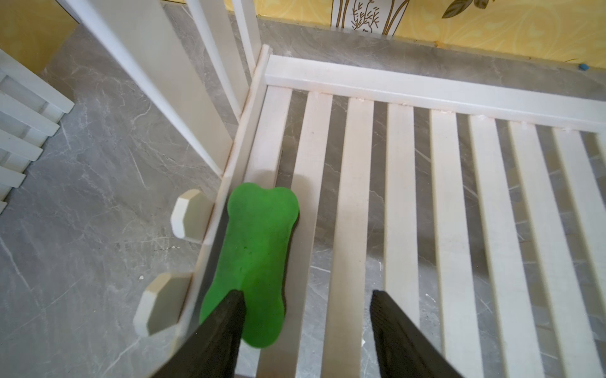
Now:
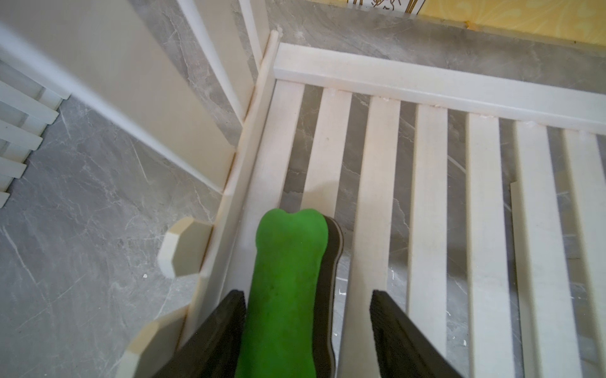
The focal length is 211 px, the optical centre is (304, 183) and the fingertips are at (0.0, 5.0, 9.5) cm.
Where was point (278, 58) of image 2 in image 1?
[269, 67]
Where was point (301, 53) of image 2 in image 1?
[289, 63]
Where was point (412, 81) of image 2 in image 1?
[383, 84]
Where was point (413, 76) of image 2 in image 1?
[383, 79]
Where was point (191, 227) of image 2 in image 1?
[198, 196]
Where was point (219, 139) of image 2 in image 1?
[217, 124]
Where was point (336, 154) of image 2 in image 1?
[319, 145]
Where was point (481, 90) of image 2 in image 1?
[439, 90]
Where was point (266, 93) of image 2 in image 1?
[259, 96]
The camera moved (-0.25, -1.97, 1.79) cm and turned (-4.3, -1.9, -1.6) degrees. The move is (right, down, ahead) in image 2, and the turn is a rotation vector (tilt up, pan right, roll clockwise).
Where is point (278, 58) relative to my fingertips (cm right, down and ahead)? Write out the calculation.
Match in image 1: (269, 67)
Lens distortion: small
With the camera's turn undone = (269, 67) rotated by (4.3, 1.9, 1.6) degrees = (278, 45)
Disparity in y = 45 - 58 = -13 px
Pixels from centre = 45 - 183 = -138 px
Depth = (focal length × move down - pixels from centre × move ahead) / disparity = (211 × (-1.97) - (-138) × 1.79) / (-13) = (-415.67 - (-247.02)) / (-13) = -168.65 / (-13) = 13.0 cm
Right of the camera ≈ -1.6 cm
Down from the camera ≈ -7.2 cm
Offset = (right, down, depth) - fingertips = (-1.6, -7.2, 13.0) - (0.0, 5.0, 9.5) = (-1.6, -12.2, 3.5) cm
Between the fingers? no
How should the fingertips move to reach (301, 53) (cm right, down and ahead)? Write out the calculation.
Match in image 1: (289, 63)
Lens distortion: small
With the camera's turn undone = (289, 63) rotated by (4.3, 1.9, 1.6) degrees = (299, 41)
Disparity in y = 41 - 53 = -12 px
Pixels from centre = 41 - 183 = -142 px
Depth = (focal length × move down - pixels from centre × move ahead) / disparity = (211 × (-1.97) - (-142) × 1.79) / (-12) = (-415.67 - (-254.18)) / (-12) = -161.49 / (-12) = 13.5 cm
Right of the camera ≈ -0.1 cm
Down from the camera ≈ -7.8 cm
Offset = (right, down, depth) - fingertips = (-0.1, -7.8, 13.5) - (0.0, 5.0, 9.5) = (-0.1, -12.8, 4.0) cm
Between the fingers? no
